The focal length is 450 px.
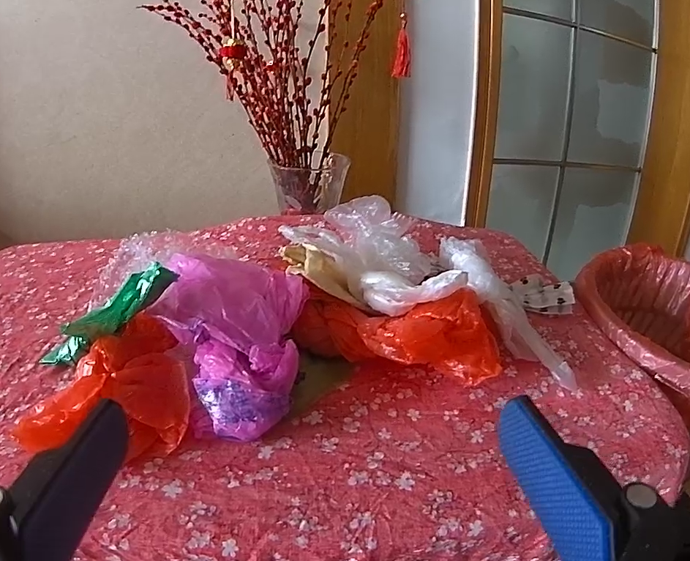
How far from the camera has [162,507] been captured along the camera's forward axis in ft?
0.678

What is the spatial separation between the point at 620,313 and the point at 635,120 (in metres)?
1.364

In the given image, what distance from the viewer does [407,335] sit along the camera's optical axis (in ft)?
0.870

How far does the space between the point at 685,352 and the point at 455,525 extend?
1.595 feet

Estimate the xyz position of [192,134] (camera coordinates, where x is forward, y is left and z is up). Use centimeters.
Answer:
(92.6, 33.6, 32.7)

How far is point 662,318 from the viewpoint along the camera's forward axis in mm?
500

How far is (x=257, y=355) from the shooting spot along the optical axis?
261mm

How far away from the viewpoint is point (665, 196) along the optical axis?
139.0 cm

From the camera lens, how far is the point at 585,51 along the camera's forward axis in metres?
1.262

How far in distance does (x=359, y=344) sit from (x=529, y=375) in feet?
0.440

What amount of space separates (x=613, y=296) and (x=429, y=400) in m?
0.348

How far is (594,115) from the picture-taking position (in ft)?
4.536

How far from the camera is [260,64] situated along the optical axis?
609 mm

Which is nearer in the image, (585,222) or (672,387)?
(672,387)

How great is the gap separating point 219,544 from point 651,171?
187.7cm

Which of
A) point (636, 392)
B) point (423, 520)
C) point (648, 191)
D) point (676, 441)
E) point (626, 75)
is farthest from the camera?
point (648, 191)

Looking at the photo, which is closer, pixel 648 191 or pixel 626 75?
pixel 626 75

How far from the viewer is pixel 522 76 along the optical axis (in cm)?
128.0

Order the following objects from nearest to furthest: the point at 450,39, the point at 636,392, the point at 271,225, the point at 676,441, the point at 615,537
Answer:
the point at 615,537, the point at 676,441, the point at 636,392, the point at 271,225, the point at 450,39

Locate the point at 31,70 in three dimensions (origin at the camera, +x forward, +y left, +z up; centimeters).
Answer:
(75.9, 70.8, 48.4)

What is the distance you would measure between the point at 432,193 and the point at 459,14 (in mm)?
452

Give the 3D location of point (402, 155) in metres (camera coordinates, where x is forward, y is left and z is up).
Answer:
(1.036, -0.139, 0.296)

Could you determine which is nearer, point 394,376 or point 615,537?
point 615,537
